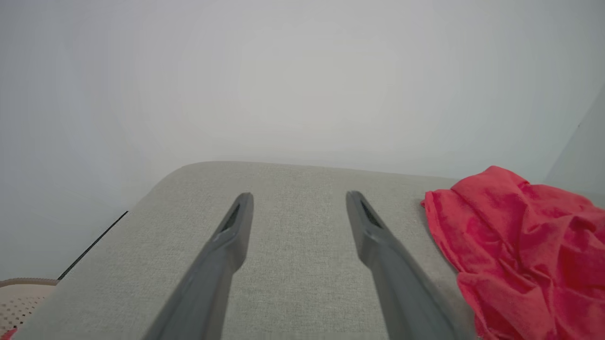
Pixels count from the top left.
Question: What distance is the point at (84, 85) from the camera at? (Unit: mm) A rough figure will do. Tell me briefly.
Answer: About 548 mm.

Question: What distance is the point at (126, 172) from the camera at? (Unit: mm) A rough figure will do. Tell me briefly.
Answer: About 666 mm.

Question: What distance is the point at (206, 165) from the camera at? (Unit: mm) A rough figure will do. Tell me briefly.
Answer: About 491 mm.

Question: What distance is the point at (551, 42) from the camera at? (Unit: mm) A rough figure will do. Tell me briefly.
Answer: About 513 mm.

Question: What distance is the point at (184, 141) from the camera at? (Unit: mm) A rough figure will do. Tell me briefly.
Answer: About 621 mm.

Question: What distance is the point at (499, 285) from the camera at? (Unit: mm) A rough figure will do. Tell me briefly.
Answer: About 197 mm.

Question: At what distance from the camera does the point at (91, 72) appear? (Unit: mm) A rough figure will do. Tell me briefly.
Answer: 534 mm, roughly.

